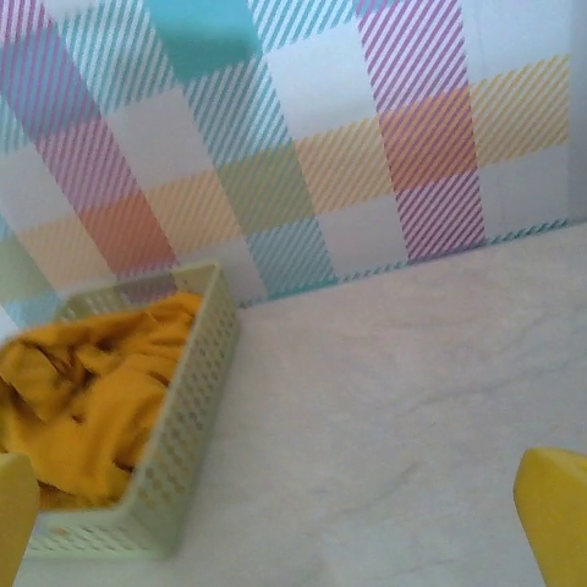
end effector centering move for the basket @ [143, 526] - Left: 85 millimeters and down: 209 millimeters.
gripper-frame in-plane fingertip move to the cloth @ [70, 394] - Left: 172 millimeters and down: 187 millimeters.
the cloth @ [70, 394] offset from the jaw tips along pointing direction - 264 millimeters.
